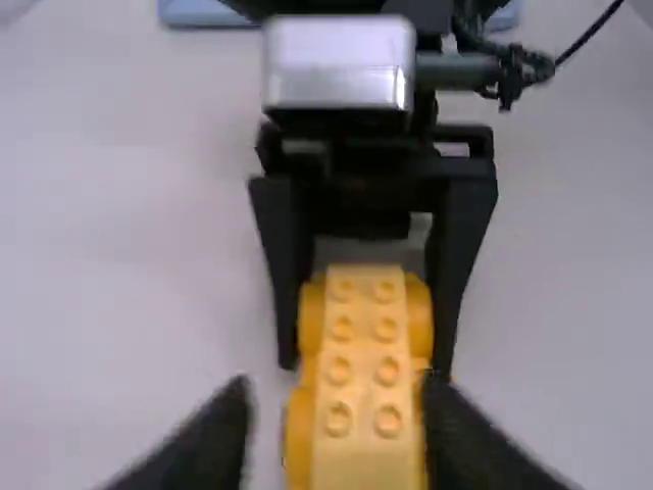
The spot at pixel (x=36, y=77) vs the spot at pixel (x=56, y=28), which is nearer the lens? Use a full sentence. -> Comparing the spot at pixel (x=36, y=77) and the spot at pixel (x=56, y=28), the smaller distance from the camera belongs to the spot at pixel (x=36, y=77).
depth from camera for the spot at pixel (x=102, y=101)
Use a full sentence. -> The spot at pixel (x=102, y=101) appears at a camera distance of 328 millimetres.
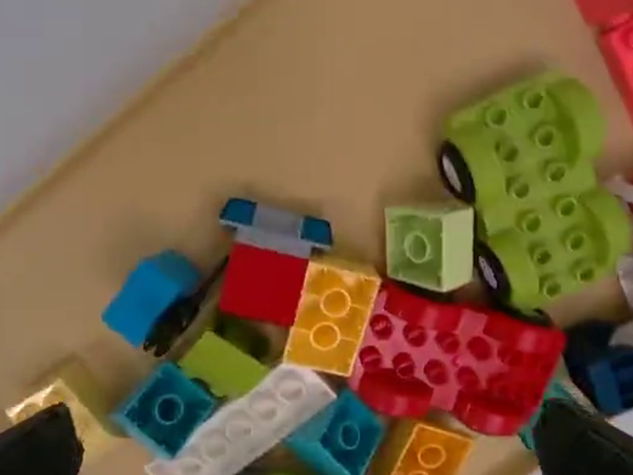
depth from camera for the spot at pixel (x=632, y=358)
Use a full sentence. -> The spot at pixel (x=632, y=358) appears at a camera distance of 215 millimetres.
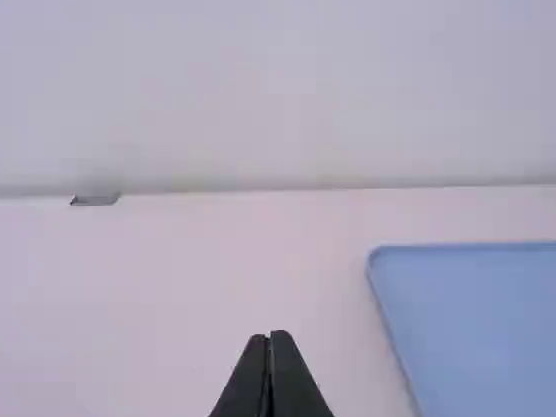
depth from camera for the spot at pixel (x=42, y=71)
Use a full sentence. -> The spot at pixel (x=42, y=71) appears at a camera distance of 508 millimetres.
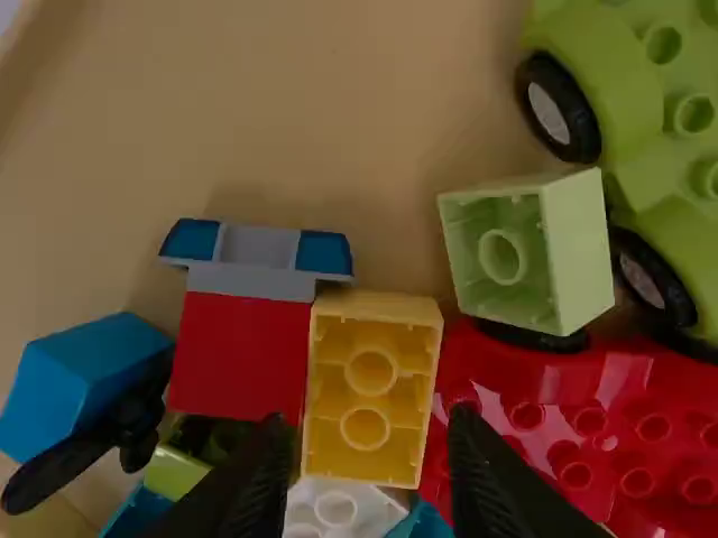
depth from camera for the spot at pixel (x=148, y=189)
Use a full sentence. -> The spot at pixel (x=148, y=189) appears at a camera distance of 125 millimetres.
